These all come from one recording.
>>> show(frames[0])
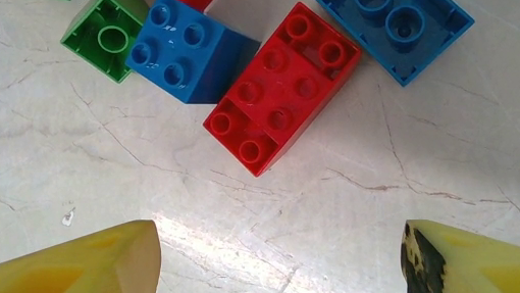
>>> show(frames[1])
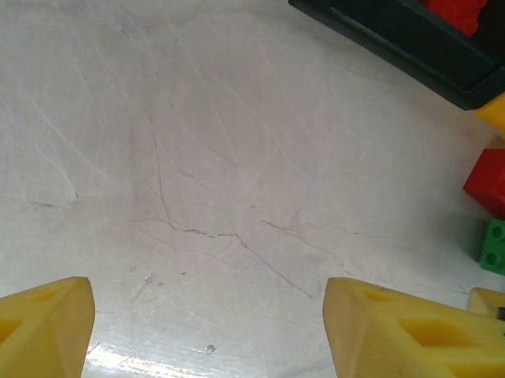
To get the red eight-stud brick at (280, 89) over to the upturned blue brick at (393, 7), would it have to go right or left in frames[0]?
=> Right
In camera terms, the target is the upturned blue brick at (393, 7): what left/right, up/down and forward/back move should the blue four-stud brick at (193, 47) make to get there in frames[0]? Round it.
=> 7 centimetres right; 2 centimetres up; 1 centimetre forward
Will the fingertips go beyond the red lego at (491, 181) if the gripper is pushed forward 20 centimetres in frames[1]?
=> Yes
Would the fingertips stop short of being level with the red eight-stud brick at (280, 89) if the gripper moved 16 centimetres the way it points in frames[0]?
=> No
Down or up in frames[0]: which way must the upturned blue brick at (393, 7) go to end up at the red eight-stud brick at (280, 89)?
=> Down
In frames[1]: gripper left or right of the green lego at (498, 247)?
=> Left
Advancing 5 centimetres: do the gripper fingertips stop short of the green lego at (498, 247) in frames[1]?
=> Yes
